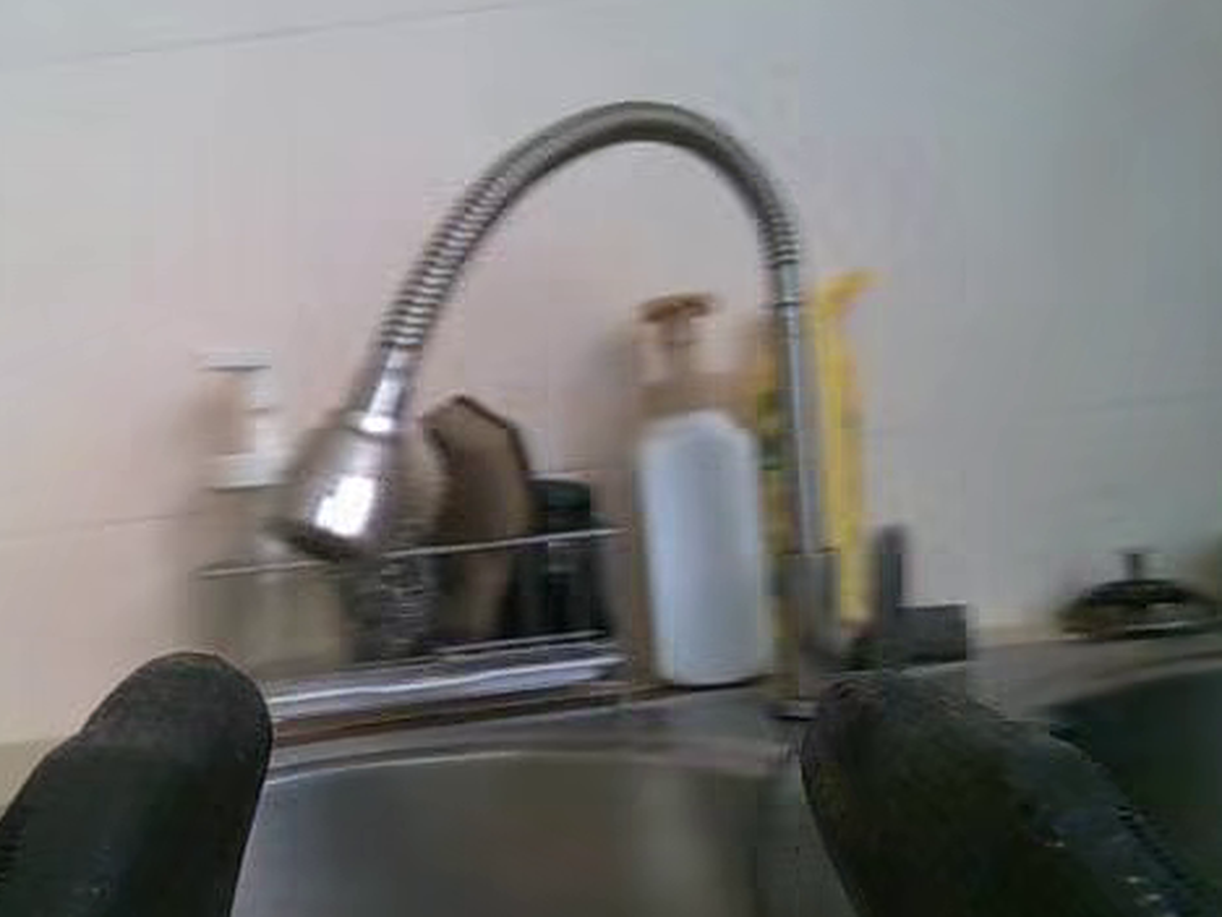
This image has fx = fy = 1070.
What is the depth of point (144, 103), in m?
0.548
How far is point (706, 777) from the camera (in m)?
0.442
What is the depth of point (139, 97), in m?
0.548
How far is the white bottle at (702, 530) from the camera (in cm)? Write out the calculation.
Real size ~ 19.4 cm
Opposite edges: (683, 296), (716, 684)
Apparent size = sqrt((716 - 683)**2 + (684 - 296)**2) = 389 px
Distance from the camera = focal length * real size / apparent size = 1070 * 19.4 / 389 = 53.4 cm
